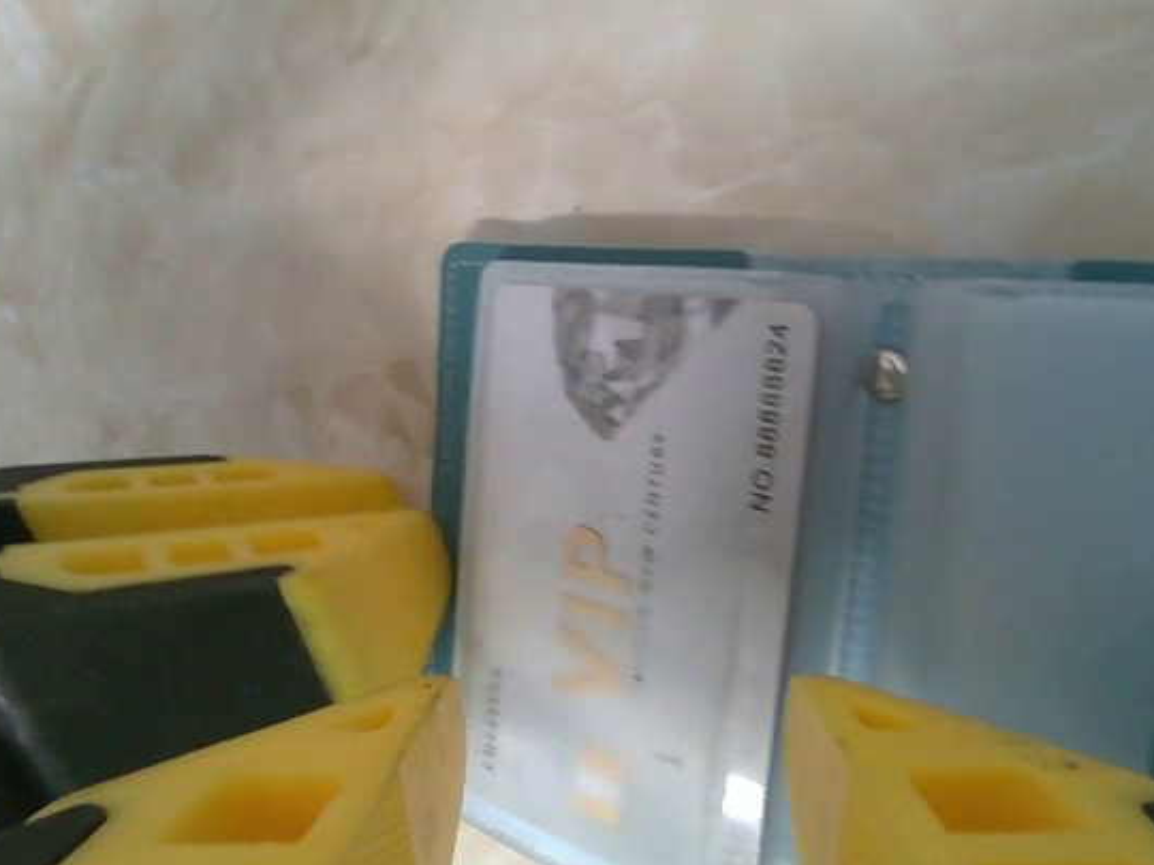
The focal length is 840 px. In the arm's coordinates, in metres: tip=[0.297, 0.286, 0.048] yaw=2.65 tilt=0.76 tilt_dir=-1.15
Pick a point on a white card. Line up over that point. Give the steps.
White card: pixel (620, 562)
Going straight down, the gripper lands at: (733, 660)
Gap right in the image ≈ -0.019 m
Gap up in the image ≈ 0.012 m
Image right, in the arm's axes = (cos(yaw), sin(yaw)) = (cos(2.65), sin(2.65)) = (-0.882, 0.472)
Image up, in the arm's axes = (-sin(yaw), cos(yaw)) = (-0.472, -0.882)
Move = gap right × image right + gap up × image up = -0.019 × (-0.882, 0.472) + 0.012 × (-0.472, -0.882) = (0.011, -0.020) m
New position = tip + move = (0.297, 0.286) + (0.011, -0.020) = (0.308, 0.266) m
Distance to move = √(0.011² + (-0.020)²) = 0.023 m
Lined up already (within 0.02 m)? 0.023 ≥ 0.02, so no
